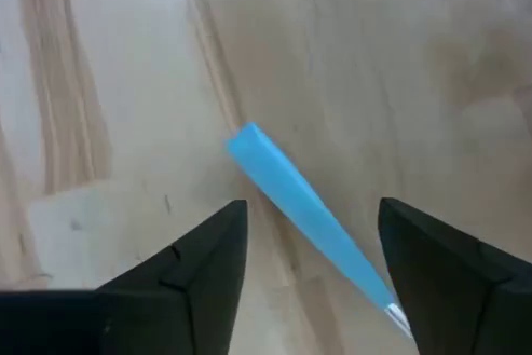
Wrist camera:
Along the gripper's axis, how far is the blue utensil ahead of the jaws?
Answer:
2.7cm
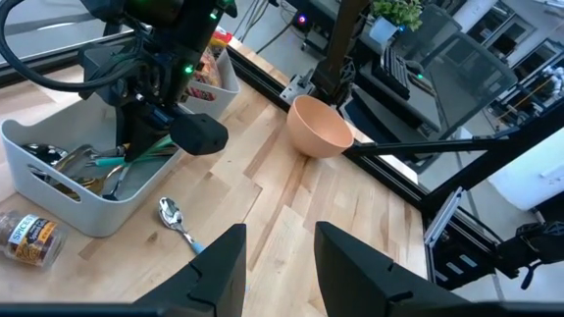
Along the gripper's axis, how far is the small jar at (27, 236) ahead of the jaws?
Answer:
14.6cm
